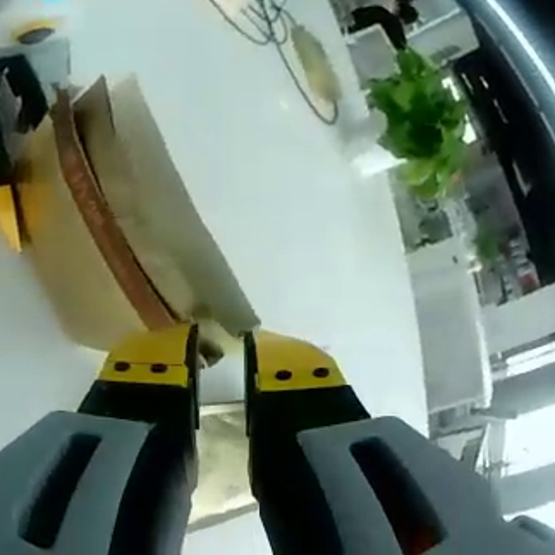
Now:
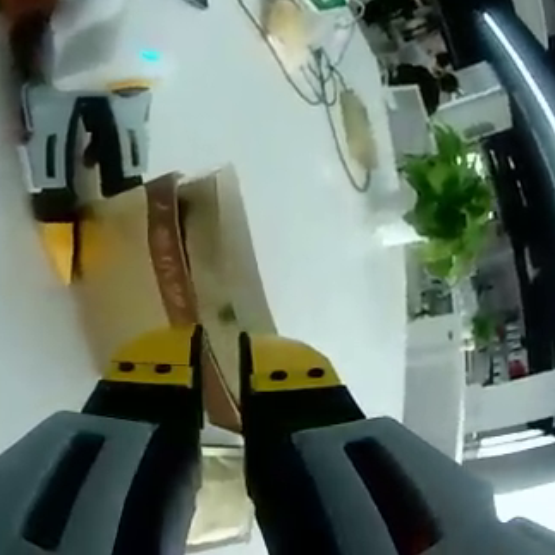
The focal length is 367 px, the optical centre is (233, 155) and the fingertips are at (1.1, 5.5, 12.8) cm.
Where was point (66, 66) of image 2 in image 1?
out of view
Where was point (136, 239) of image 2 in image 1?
[55, 177]
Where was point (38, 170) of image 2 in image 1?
out of view
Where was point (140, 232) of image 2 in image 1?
[55, 167]
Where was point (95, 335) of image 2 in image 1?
[57, 298]
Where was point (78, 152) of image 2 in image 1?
[7, 116]
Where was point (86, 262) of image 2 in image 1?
[32, 224]
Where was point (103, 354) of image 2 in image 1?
[68, 316]
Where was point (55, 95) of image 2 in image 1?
out of view
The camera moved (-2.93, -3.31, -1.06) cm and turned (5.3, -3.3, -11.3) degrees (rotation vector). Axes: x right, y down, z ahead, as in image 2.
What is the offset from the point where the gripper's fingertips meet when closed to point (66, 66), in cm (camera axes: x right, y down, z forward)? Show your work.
In image 1: out of view, so can't triangulate
Depth by eye ≈ 17.8 cm
Right of the camera ≈ -9.0 cm
Down from the camera ≈ -4.8 cm
Offset = (right, down, depth) - fingertips = (-9.0, -4.8, 17.8) - (1.1, 5.5, 12.8) = (-10.1, -10.3, 5.0) cm
If I closed now, would that point be between the fingertips? no
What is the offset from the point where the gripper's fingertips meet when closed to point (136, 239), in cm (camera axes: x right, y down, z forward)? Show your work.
In image 1: (55, 177)
Lens distortion: large, but it mostly cancels out here
Without the rotation = (55, 177) rotated by (-5.3, 3.3, 11.3) degrees = (75, 177)
Parallax in y = 177 - 239 = -62 px
Pixels from centre = 177 - 155 = 22 px
Depth = (focal length · move down - pixels from centre · move ahead) / parallax = (367 · (-3.31) - 22 · (-1.06)) / (-62) = (-1214.77 - (-23.32)) / (-62) = -1191.45 / (-62) = 19.2 cm
Right of the camera ≈ -5.3 cm
Down from the camera ≈ 4.6 cm
Offset = (right, down, depth) - fingertips = (-5.3, 4.6, 19.2) - (1.1, 5.5, 12.8) = (-6.4, -0.9, 6.4) cm
If I closed now, would that point be between the fingertips? no
